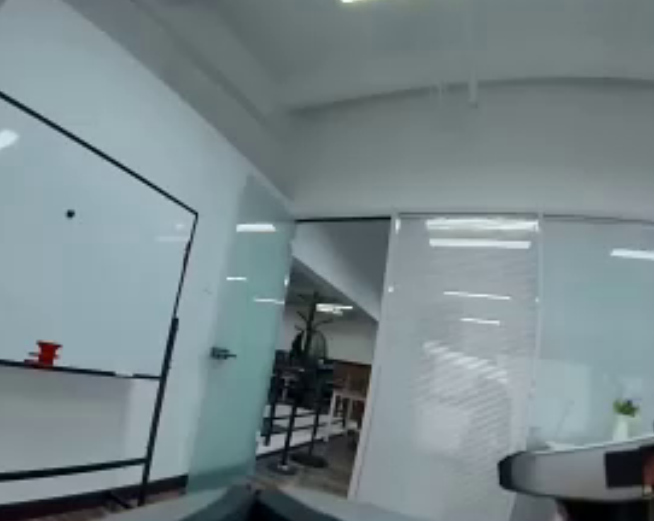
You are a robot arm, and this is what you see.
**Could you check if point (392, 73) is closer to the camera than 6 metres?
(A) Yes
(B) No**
A

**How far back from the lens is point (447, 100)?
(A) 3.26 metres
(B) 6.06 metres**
A

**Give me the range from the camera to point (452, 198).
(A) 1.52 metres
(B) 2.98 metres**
B

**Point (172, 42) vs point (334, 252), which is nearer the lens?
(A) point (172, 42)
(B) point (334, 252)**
A

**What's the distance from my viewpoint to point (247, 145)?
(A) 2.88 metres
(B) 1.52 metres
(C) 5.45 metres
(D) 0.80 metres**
A

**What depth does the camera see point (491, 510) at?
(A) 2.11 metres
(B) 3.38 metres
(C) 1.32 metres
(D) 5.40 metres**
A

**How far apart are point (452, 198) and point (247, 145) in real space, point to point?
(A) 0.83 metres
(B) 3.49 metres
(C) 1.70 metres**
C

